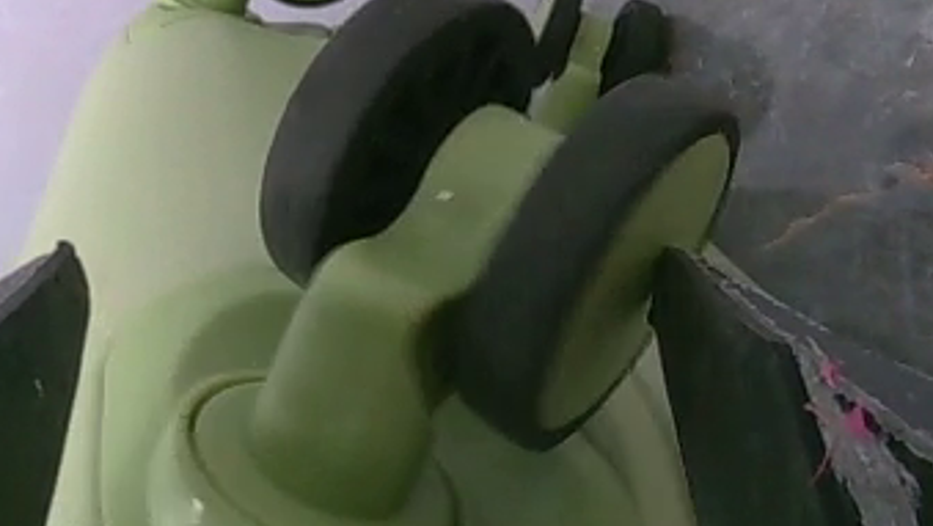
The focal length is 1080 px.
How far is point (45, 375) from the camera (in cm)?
13.1
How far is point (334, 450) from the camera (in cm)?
14.3
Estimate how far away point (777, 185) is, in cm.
37.6
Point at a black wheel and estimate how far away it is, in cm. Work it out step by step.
Position in the image: (549, 323)
Endpoints: (493, 422), (692, 89)
Size in pixels = √((692 - 493)² + (422 - 89)²) = 388 px
Physical size ≈ 5.1 cm
Distance from the camera = focal length × physical size / size in pixels = 1080 × 5.1 / 388 = 14.2 cm
